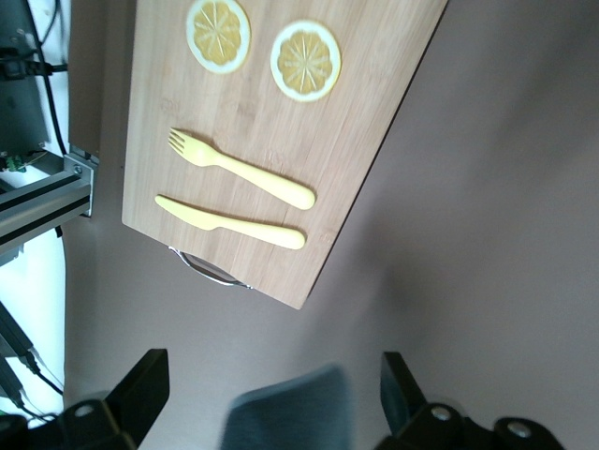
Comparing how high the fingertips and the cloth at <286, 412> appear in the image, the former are higher.
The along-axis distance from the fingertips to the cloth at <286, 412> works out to 0.087 metres.
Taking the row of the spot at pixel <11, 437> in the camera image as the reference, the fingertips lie above it.
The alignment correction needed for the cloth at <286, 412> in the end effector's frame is 0.001 metres right and 0.085 metres down.
